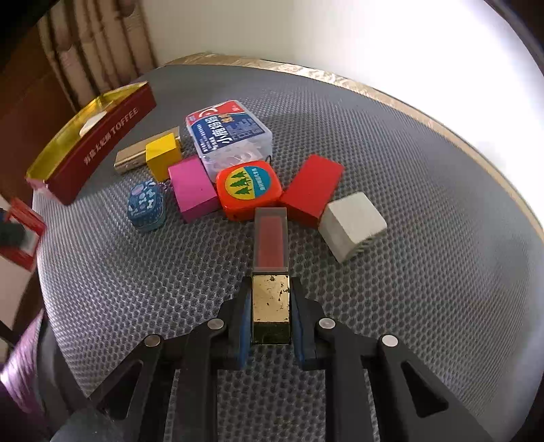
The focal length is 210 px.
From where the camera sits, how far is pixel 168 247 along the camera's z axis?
0.141 m

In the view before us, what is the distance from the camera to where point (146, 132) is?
227 mm

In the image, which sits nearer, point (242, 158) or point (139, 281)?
point (139, 281)

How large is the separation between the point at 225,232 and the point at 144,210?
0.211ft

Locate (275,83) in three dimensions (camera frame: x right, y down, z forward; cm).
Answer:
(0.9, -23.8, 26.9)

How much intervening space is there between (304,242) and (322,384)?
0.306 ft

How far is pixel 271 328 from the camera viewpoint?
0.089 metres

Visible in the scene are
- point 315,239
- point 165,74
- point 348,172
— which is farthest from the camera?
point 165,74

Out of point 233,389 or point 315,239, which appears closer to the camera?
point 233,389

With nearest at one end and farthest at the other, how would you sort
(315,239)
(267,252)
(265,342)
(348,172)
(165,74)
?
(265,342) → (267,252) → (315,239) → (348,172) → (165,74)

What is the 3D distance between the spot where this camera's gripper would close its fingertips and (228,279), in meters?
0.028

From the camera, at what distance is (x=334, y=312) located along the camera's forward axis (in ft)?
0.381

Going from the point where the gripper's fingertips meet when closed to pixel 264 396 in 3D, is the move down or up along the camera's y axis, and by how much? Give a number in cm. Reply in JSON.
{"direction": "down", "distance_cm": 5.7}

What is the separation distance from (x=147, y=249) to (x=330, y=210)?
0.136 metres

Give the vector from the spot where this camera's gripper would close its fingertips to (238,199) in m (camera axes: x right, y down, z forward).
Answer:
(-0.023, -0.060, 0.011)

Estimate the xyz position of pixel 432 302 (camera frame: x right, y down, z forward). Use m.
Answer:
(0.118, 0.050, 0.111)

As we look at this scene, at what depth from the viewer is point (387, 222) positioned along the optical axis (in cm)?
14.4

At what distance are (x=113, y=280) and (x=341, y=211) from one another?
176 mm

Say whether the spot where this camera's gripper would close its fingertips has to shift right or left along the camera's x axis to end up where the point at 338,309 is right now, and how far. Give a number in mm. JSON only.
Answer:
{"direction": "right", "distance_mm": 41}

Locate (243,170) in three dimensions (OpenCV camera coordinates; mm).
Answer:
(-20, -48, 152)

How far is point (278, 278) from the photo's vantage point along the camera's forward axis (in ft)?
0.335

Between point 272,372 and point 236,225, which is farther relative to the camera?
point 236,225

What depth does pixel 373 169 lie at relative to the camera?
0.559 ft

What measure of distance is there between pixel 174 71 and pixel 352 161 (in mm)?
518

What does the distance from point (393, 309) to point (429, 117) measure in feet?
1.114

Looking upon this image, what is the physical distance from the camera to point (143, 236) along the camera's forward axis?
0.482 ft

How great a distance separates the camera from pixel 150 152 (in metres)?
0.152
